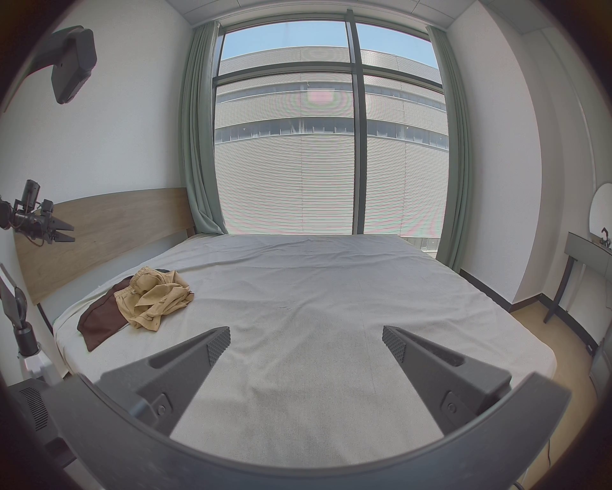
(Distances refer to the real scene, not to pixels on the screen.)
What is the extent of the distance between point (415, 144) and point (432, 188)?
1.466ft

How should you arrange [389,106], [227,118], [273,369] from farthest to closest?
[227,118], [389,106], [273,369]

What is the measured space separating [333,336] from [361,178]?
51.30 inches

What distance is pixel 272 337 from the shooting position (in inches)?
15.98

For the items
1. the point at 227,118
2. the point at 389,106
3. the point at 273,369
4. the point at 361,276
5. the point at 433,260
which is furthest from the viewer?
the point at 227,118

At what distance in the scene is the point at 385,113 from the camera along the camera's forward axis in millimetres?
1159

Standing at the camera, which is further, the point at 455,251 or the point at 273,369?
the point at 455,251

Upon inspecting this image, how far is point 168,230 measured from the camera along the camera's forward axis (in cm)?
112.9

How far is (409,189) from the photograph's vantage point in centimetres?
134.1

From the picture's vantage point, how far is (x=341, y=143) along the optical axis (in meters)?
1.352

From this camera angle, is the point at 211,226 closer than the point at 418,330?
No

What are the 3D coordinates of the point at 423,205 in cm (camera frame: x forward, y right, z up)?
(136.8, 114.2, 37.9)

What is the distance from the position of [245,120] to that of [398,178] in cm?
151.0

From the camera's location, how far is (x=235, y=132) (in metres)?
1.291

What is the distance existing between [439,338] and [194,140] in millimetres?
1986

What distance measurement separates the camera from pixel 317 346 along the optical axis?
374 millimetres

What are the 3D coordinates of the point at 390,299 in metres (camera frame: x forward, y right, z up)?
(0.542, 0.306, -0.195)

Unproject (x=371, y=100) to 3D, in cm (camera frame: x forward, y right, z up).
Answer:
(113.5, 59.5, 130.5)

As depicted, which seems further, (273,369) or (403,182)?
(403,182)

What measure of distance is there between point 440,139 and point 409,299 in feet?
5.547

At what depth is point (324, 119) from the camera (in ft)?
4.208

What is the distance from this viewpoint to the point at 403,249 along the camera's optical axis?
1.041 m

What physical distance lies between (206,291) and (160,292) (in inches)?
7.15
